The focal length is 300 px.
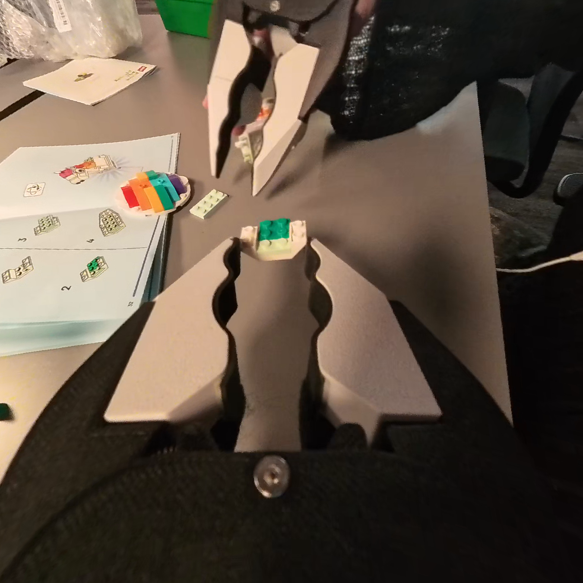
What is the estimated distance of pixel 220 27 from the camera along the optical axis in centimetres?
18.9

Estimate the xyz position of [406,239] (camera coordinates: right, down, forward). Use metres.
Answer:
(0.085, -0.040, 0.226)

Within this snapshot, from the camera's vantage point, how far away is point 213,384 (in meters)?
0.07

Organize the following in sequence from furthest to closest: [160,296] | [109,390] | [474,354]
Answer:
[474,354], [160,296], [109,390]

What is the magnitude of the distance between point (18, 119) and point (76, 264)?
34.1cm

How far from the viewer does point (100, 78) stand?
42.4cm

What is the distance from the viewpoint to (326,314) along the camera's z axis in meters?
0.10

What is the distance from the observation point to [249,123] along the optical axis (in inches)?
10.31

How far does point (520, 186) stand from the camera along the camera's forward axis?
82.0 centimetres

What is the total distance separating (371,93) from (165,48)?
434 mm

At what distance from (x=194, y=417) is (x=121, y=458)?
15mm

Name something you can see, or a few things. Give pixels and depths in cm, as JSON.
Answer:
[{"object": "grey table", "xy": [375, 208], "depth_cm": 24.6}, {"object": "dark office chair", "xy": [522, 130], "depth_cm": 83.9}]

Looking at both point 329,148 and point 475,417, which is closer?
point 475,417

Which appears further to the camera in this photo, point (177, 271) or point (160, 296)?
point (177, 271)

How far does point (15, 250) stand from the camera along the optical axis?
20.2 cm

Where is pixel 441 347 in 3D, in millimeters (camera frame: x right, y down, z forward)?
(39, 14, 83)

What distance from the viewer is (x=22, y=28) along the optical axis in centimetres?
43.8

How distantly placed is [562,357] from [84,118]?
20.14 inches
